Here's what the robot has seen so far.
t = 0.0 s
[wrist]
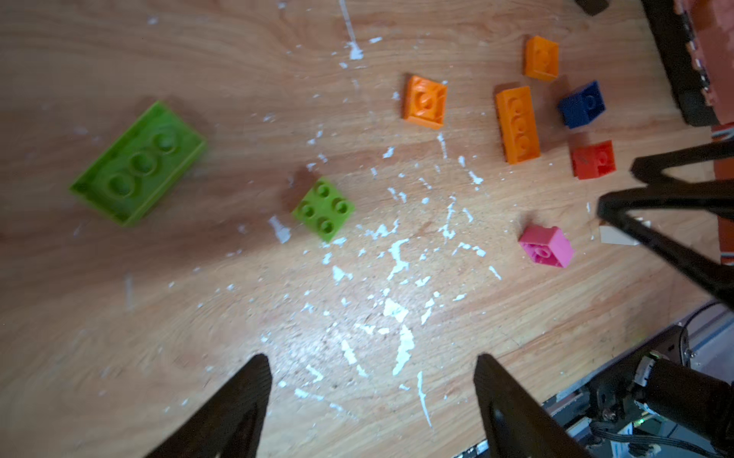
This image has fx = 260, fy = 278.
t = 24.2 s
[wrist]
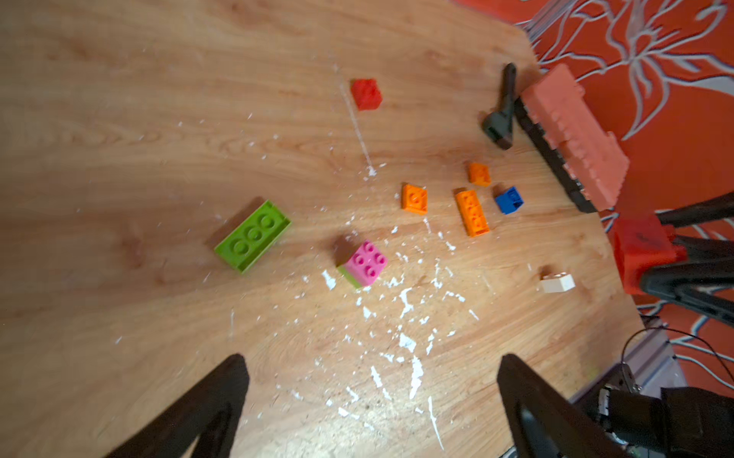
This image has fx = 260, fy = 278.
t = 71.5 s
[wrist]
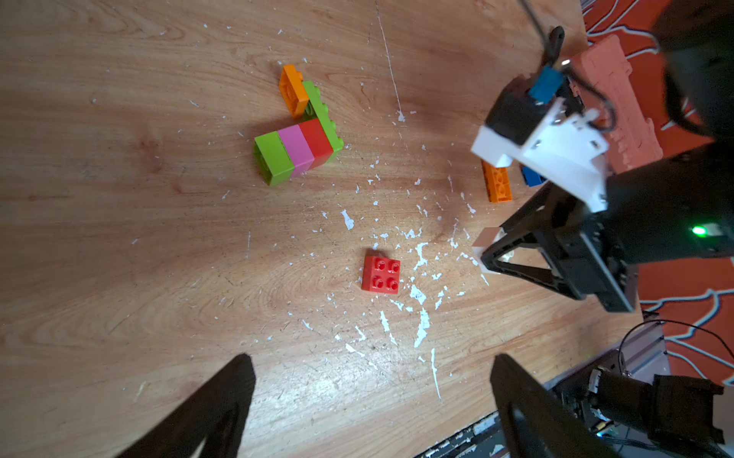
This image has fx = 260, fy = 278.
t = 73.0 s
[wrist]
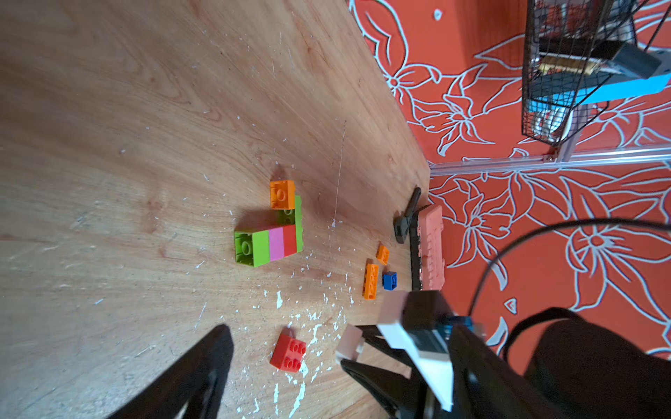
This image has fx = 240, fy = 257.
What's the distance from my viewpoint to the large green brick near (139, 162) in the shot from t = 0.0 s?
The distance from the camera to the large green brick near (139, 162) in the shot from t = 0.0 s is 15.0 cm.

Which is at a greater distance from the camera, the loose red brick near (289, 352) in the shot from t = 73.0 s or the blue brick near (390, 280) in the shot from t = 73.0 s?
Looking at the loose red brick near (289, 352) in the shot from t = 73.0 s and the blue brick near (390, 280) in the shot from t = 73.0 s, the one further back is the blue brick.

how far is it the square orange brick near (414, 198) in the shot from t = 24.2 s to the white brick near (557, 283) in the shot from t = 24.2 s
The square orange brick near (414, 198) in the shot from t = 24.2 s and the white brick near (557, 283) in the shot from t = 24.2 s are 26.6 cm apart.

